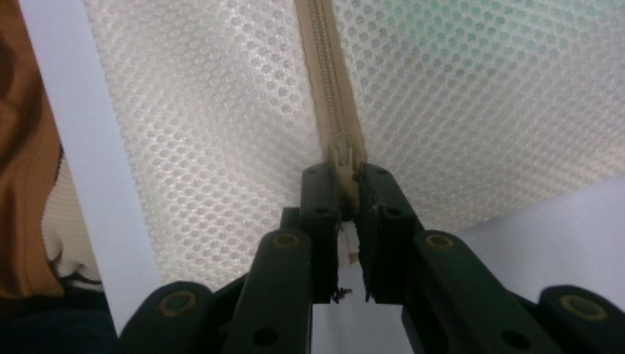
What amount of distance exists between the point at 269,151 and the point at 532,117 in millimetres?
103

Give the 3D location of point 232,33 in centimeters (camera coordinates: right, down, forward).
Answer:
(-2.9, -5.3, 11.8)

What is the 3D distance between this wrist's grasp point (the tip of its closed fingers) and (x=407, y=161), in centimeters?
3.4

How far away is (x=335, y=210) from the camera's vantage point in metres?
0.079

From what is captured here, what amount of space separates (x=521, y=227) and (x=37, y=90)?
0.281m

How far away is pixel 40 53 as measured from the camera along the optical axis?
12.6cm

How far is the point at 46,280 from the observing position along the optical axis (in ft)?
0.714

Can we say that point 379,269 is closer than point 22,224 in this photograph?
Yes

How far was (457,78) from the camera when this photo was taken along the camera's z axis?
12.2 cm

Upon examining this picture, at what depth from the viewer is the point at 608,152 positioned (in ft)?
0.421

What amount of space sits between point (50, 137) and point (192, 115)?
139mm

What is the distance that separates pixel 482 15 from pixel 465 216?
0.256ft

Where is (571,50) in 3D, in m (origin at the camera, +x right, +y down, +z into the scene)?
(0.099, -0.048, 0.121)

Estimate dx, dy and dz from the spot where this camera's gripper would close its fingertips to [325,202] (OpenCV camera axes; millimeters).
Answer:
(-6, 0, -31)

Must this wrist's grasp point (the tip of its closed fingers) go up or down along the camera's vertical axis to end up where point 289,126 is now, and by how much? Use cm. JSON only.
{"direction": "up", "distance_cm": 2.3}

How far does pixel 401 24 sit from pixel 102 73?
0.118 m

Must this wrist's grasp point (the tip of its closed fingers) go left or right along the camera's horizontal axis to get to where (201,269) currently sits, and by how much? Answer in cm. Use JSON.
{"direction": "left", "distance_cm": 5.0}

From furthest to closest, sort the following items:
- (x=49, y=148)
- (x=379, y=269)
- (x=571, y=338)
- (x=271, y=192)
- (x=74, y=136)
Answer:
(x=49, y=148)
(x=74, y=136)
(x=271, y=192)
(x=379, y=269)
(x=571, y=338)

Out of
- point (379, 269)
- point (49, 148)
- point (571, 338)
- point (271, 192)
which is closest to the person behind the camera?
point (571, 338)

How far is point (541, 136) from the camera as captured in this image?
12.5 cm

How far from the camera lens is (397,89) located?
0.122 m

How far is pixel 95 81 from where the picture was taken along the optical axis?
127mm

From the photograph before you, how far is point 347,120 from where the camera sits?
0.100 meters

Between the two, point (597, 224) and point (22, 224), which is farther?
point (22, 224)

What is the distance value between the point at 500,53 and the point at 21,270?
296mm

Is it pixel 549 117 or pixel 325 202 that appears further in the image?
pixel 549 117

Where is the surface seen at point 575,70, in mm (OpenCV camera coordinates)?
(102, -41, 122)
